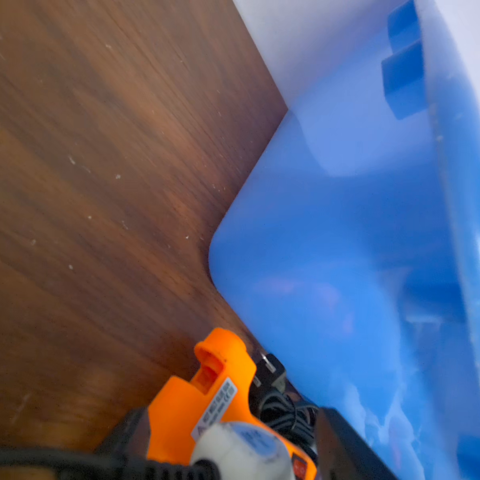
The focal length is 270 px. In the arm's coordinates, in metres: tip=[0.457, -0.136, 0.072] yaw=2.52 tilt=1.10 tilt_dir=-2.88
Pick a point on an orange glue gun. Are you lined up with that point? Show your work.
Orange glue gun: at (209, 398)
Where the gripper would land, going straight down: (169, 400)
Offset right in the picture ≈ 0.018 m
Offset up in the picture ≈ -0.001 m
Picture right, in the arm's axes = (cos(yaw), sin(yaw)) = (cos(2.52), sin(2.52)) = (-0.813, 0.582)
Picture up, in the arm's axes = (-sin(yaw), cos(yaw)) = (-0.582, -0.813)
Move = offset right × picture right + offset up × picture up = 0.018 × (-0.813, 0.582) + (-0.001) × (-0.582, -0.813) = (-0.014, 0.011) m
New position = tip + move = (0.457, -0.136) + (-0.014, 0.011) = (0.443, -0.125) m
Distance to move = √((-0.014)² + 0.011²) = 0.018 m
Lined up (within 0.02 m)? 0.018 < 0.02, so yes
